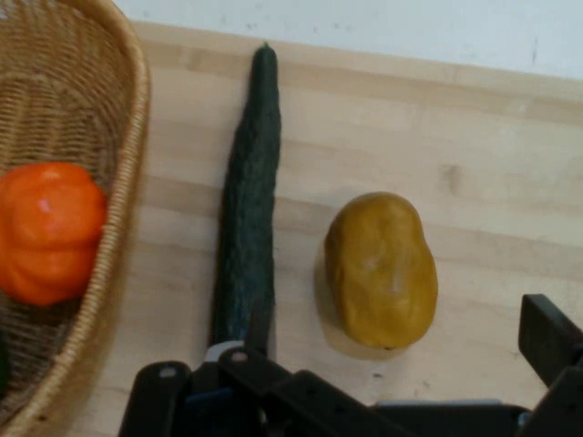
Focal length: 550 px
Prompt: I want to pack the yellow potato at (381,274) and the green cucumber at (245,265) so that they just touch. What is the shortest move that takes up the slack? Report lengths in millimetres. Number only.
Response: 30

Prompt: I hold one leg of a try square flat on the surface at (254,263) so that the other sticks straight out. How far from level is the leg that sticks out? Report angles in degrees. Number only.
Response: 67

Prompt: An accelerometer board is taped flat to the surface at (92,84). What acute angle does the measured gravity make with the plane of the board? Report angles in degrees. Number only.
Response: 65

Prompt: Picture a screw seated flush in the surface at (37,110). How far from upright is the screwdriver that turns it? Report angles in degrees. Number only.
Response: 5

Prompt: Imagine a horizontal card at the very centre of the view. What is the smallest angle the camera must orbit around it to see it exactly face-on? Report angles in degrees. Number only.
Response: 27

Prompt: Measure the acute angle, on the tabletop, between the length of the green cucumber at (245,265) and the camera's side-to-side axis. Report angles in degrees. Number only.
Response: 88

